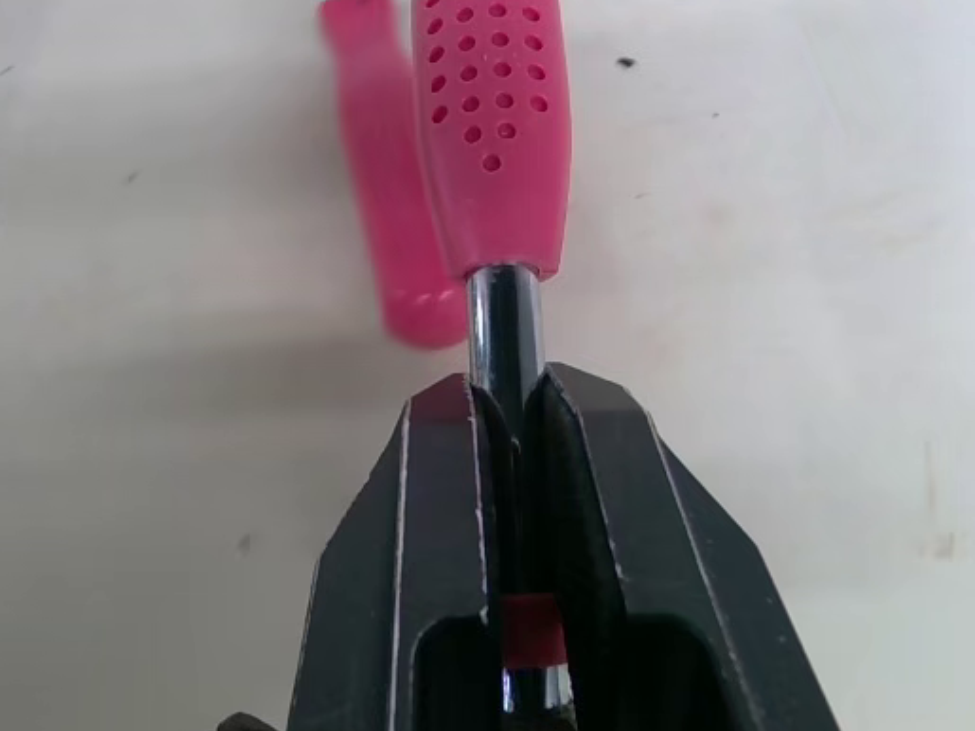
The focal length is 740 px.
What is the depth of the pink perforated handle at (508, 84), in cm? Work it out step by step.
Real size ≈ 2.1 cm
Edges: (417, 91), (566, 81)
Size in pixels = √((566 − 417)² + (91 − 81)²) = 149 px
Depth = focal length × real size / size in pixels = 740 × 2.1 / 149 = 10.4 cm
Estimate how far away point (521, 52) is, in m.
0.104
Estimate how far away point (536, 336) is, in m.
0.094
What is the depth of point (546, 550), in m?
0.079
